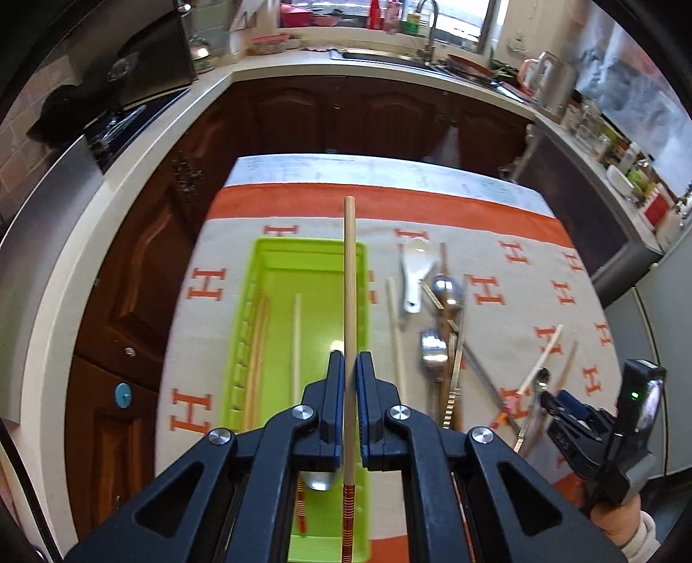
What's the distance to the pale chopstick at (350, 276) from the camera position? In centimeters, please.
14.5

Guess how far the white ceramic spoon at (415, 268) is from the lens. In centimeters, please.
31.1

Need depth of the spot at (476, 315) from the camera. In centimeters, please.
29.3

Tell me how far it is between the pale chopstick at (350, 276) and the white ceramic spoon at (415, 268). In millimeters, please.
186

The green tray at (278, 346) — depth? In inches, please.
10.0

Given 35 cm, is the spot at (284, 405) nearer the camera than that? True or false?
True.

